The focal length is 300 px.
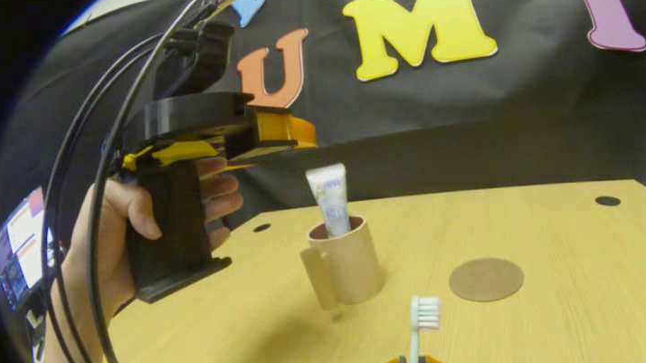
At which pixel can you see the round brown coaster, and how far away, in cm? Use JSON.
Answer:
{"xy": [486, 280], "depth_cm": 27.9}

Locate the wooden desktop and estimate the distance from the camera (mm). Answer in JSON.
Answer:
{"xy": [607, 334], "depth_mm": 120}

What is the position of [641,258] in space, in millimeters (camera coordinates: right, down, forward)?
(374, 86, 178)

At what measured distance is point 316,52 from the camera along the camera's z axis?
83.0 cm

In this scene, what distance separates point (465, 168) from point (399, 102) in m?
0.25

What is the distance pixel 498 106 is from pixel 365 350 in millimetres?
600

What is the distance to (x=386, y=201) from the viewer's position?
29.18 inches

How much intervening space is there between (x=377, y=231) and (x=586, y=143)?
515 mm

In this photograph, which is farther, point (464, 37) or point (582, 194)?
point (464, 37)

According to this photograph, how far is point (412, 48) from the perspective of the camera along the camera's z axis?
25.60 inches

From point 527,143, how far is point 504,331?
1.681 feet

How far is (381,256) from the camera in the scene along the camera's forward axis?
43.7 cm

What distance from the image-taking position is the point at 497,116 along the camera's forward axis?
55.1 centimetres

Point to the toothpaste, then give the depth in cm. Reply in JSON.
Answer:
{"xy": [331, 200], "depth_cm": 32.8}

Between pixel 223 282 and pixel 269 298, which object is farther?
pixel 223 282

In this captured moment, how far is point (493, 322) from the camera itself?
0.21 metres

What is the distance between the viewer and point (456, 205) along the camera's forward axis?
0.57m

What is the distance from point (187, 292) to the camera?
1.824ft

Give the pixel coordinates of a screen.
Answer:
[19, 243]

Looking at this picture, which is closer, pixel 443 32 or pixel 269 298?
pixel 269 298

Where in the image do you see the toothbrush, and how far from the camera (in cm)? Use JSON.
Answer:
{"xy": [417, 314], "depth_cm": 13.5}

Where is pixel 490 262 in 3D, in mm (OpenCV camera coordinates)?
(213, 115, 314)
